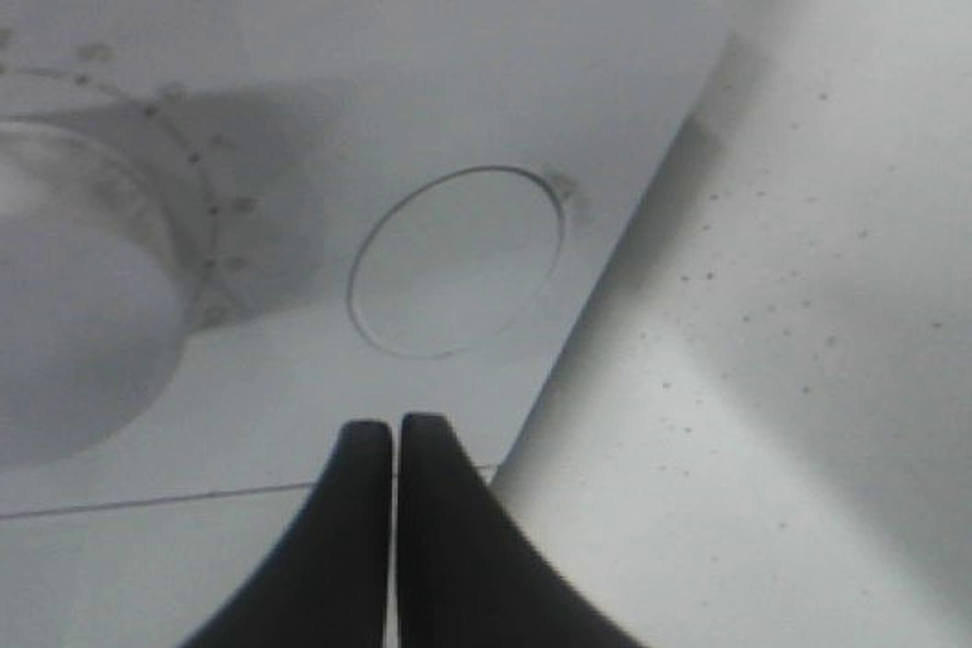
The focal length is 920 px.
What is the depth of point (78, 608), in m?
0.149
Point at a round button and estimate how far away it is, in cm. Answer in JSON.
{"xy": [450, 269], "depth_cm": 12.9}
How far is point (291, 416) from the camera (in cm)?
13.7
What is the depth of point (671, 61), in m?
0.122
